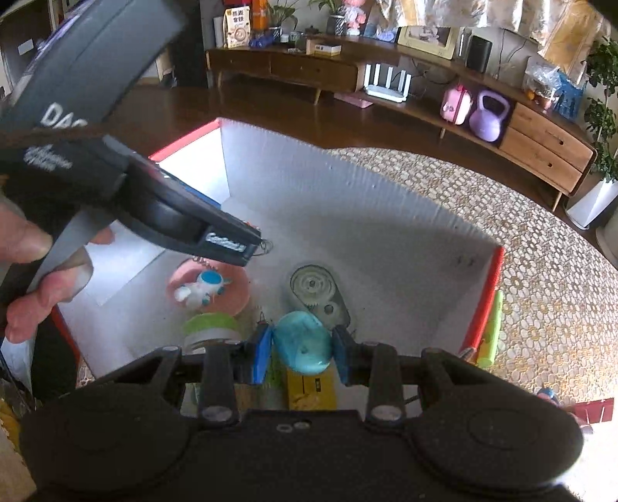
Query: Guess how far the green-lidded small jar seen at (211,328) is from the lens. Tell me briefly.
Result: Somewhere near 0.189m.
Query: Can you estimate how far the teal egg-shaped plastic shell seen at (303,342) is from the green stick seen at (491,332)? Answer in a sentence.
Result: It's about 0.202m.
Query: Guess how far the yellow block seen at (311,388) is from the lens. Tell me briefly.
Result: Estimated at 0.179m.
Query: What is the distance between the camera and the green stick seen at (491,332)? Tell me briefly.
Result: Somewhere near 0.222m.
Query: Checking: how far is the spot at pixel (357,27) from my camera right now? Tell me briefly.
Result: Close to 1.283m.
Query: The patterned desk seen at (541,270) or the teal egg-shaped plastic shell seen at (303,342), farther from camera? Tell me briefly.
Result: Looks like the patterned desk.
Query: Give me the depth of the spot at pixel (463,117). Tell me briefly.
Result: 1.187m.
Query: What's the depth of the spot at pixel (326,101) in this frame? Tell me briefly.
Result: Maybe 1.671m.
